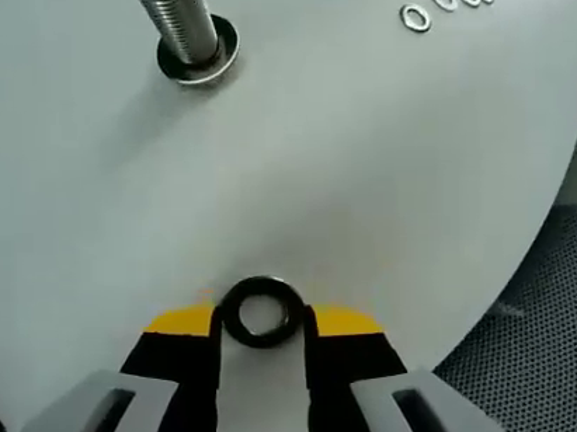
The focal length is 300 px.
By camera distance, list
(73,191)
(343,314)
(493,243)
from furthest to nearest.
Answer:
1. (493,243)
2. (73,191)
3. (343,314)

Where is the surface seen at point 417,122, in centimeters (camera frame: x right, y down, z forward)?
(6.5, -4.4, 13.2)

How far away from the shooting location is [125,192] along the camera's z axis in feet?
0.400

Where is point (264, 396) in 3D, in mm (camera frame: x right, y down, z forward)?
(-10, 96, 136)

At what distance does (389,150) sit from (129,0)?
16.0 cm

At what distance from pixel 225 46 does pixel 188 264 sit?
9.6cm

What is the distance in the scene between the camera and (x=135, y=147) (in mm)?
121

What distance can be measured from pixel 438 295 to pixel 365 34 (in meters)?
0.139

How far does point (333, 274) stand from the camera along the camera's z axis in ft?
0.436

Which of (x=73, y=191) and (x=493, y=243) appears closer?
(x=73, y=191)

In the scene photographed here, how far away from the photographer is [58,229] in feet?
0.392

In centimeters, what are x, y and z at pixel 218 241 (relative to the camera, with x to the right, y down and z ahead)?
(-3.0, 1.2, 12.7)

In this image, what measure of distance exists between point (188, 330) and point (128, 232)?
0.202ft

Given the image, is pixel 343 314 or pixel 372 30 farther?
pixel 372 30

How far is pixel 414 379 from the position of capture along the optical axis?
6.4cm

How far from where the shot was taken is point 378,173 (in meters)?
0.131

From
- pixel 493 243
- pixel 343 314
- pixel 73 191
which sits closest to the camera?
pixel 343 314

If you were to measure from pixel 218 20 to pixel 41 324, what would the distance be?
0.193 metres

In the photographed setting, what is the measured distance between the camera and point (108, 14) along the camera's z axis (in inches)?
4.43

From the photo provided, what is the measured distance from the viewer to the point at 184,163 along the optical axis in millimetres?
123

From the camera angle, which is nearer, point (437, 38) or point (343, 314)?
point (343, 314)

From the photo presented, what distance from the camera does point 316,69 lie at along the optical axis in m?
0.126

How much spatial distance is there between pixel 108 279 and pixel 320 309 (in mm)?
100
